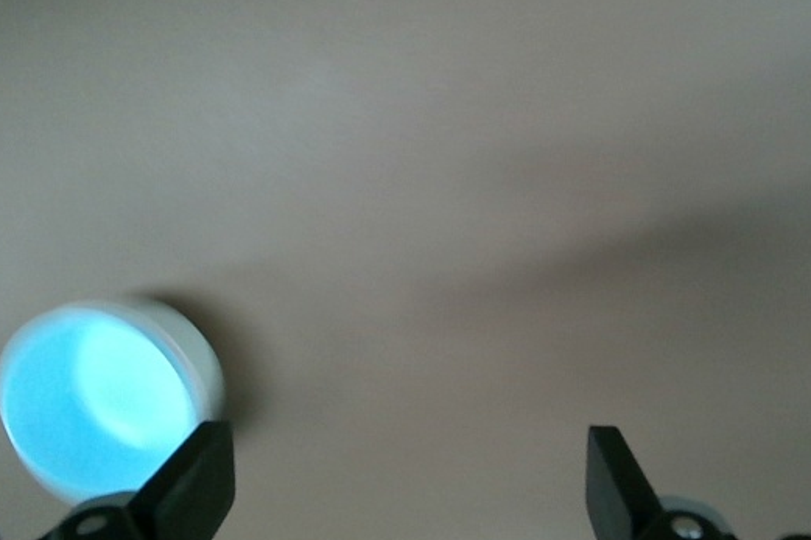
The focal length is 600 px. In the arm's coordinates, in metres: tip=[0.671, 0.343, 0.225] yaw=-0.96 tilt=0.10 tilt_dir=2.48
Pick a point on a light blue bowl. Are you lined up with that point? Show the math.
Light blue bowl: at (103, 385)
Going straight down, the gripper lands at: (467, 259)
Offset right in the picture ≈ -0.246 m
Offset up in the picture ≈ -0.086 m
Picture right, in the arm's axes = (cos(yaw), sin(yaw)) = (cos(-0.96), sin(-0.96)) = (0.574, -0.819)
Picture up, in the arm's axes = (-sin(yaw), cos(yaw)) = (0.819, 0.574)
Move = offset right × picture right + offset up × picture up = -0.246 × (0.574, -0.819) + (-0.086) × (0.819, 0.574) = (-0.212, 0.152) m
Goal = tip + move = (0.671, 0.343) + (-0.212, 0.152) = (0.459, 0.495) m
Length of the move = √((-0.212)² + 0.152²) = 0.261 m
Lined up (within 0.02 m)? 0.261 ≥ 0.02, so no
